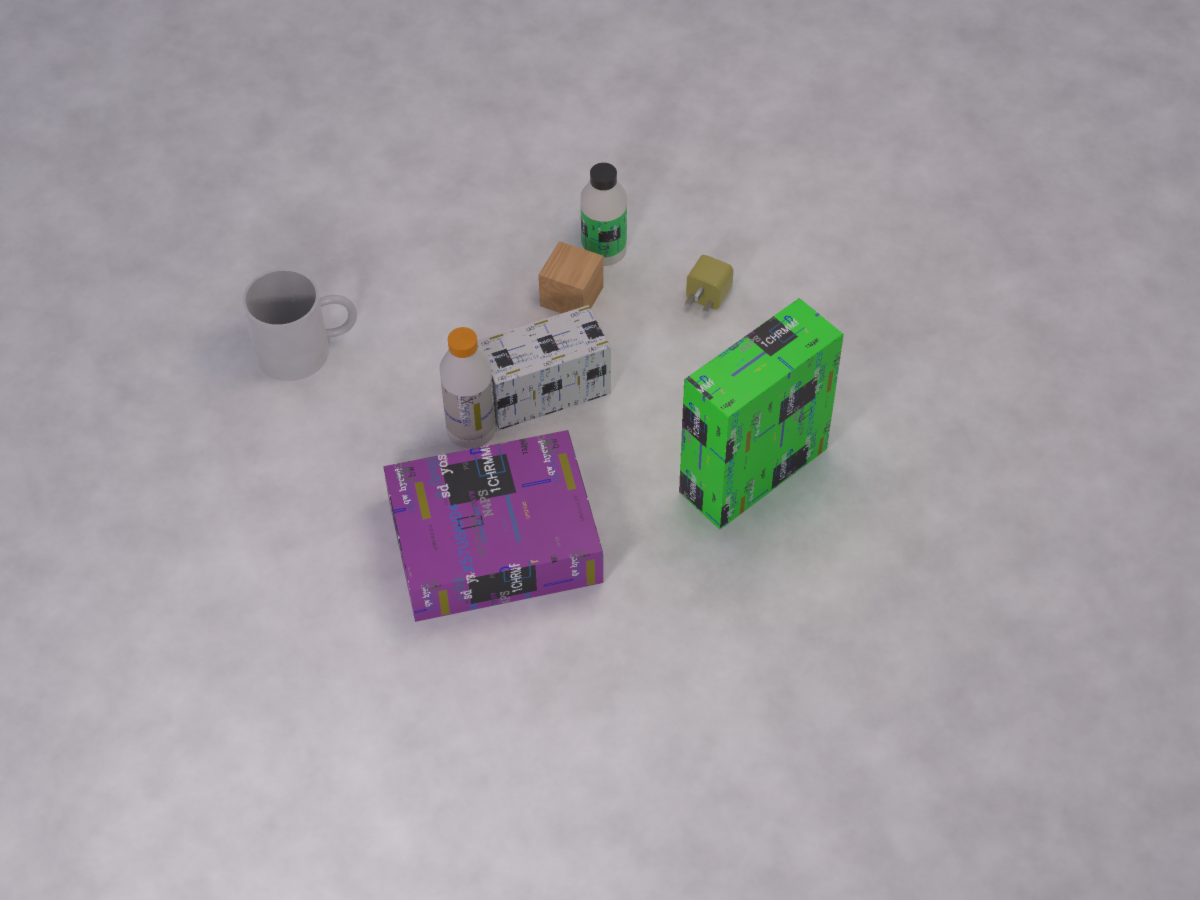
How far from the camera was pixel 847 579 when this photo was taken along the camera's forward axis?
6.671ft

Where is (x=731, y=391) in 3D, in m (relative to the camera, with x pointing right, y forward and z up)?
(0.127, 1.929, 0.056)

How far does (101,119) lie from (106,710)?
0.816m

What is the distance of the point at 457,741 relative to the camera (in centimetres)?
192.9

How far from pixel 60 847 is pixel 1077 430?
112.2cm

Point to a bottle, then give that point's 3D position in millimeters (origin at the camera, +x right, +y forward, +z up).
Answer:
(467, 391), at (-136, 2052, 60)

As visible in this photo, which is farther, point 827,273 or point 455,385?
point 827,273

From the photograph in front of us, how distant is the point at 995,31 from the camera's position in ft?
8.214

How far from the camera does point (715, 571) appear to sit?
80.32 inches

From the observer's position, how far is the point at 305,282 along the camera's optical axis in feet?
7.091

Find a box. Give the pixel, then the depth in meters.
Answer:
[493, 525], 2.003 meters

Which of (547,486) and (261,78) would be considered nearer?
(547,486)

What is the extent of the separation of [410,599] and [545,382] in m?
0.277

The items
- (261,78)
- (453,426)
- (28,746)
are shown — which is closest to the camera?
(28,746)

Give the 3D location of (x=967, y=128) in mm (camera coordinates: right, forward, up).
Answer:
(442, 2405, 386)

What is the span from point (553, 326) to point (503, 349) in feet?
0.199

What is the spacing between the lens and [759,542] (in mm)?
2060

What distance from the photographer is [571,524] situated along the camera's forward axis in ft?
6.573

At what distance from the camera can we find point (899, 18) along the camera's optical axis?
2.519m
